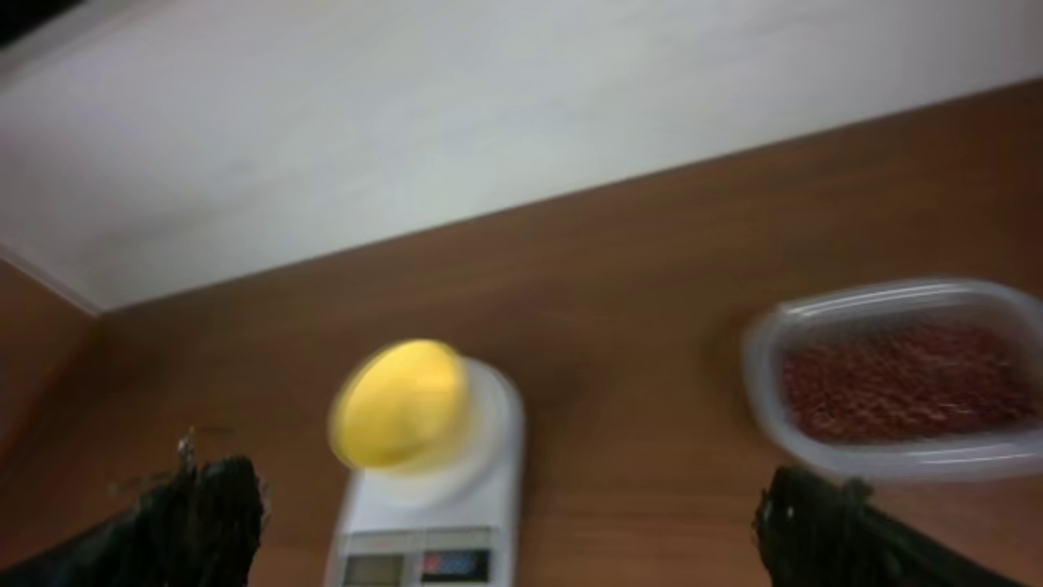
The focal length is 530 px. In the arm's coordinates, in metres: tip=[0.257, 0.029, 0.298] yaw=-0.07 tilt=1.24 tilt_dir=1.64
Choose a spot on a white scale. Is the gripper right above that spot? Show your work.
White scale: pixel (429, 522)
Where the gripper would land: below the image
Offset right in the image: about -0.188 m
Offset up in the image: about 0.122 m
Image right, in the arm's axes = (cos(yaw), sin(yaw)) = (cos(-0.07), sin(-0.07)) = (0.998, -0.070)
Image up, in the arm's axes = (-sin(yaw), cos(yaw)) = (0.070, 0.998)
Move = offset right * image right + offset up * image up = -0.188 * (0.998, -0.070) + 0.122 * (0.070, 0.998) = (-0.179, 0.135) m
Target = tip + move = (0.257, 0.029) + (-0.179, 0.135) = (0.078, 0.164) m
Length of the move = sqrt((-0.179)^2 + 0.135^2) = 0.224 m
Lined up (within 0.02 m)? 0.224 >= 0.02, so no
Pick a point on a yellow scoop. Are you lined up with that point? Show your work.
Yellow scoop: pixel (400, 413)
Where the gripper would land: below the image
Offset right in the image: about -0.220 m
Offset up in the image: about 0.217 m
Image right, in the arm's axes = (cos(yaw), sin(yaw)) = (cos(-0.07), sin(-0.07)) = (0.998, -0.070)
Image up, in the arm's axes = (-sin(yaw), cos(yaw)) = (0.070, 0.998)
Move = offset right * image right + offset up * image up = -0.220 * (0.998, -0.070) + 0.217 * (0.070, 0.998) = (-0.204, 0.232) m
Target = tip + move = (0.257, 0.029) + (-0.204, 0.232) = (0.053, 0.261) m
Length of the move = sqrt((-0.204)^2 + 0.232^2) = 0.309 m
Lined up (within 0.02 m)? 0.309 >= 0.02, so no
